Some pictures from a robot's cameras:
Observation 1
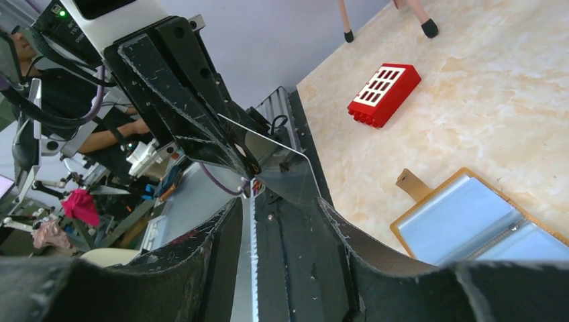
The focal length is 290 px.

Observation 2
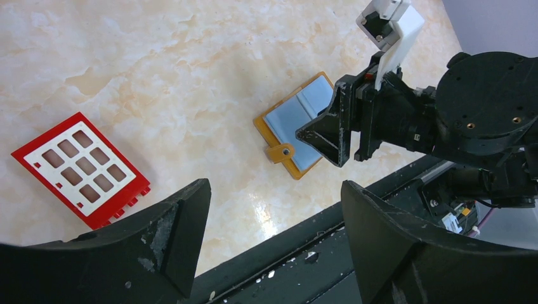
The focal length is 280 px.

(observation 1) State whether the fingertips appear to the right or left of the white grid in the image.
left
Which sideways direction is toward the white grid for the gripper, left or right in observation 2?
left
